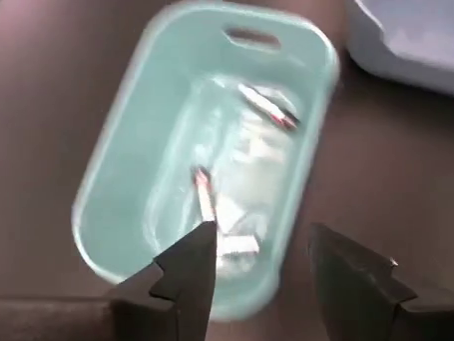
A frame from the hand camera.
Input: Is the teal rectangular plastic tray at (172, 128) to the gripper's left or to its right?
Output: left
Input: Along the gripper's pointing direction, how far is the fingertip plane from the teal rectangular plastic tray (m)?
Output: 0.117m
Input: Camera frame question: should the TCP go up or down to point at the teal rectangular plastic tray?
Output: up
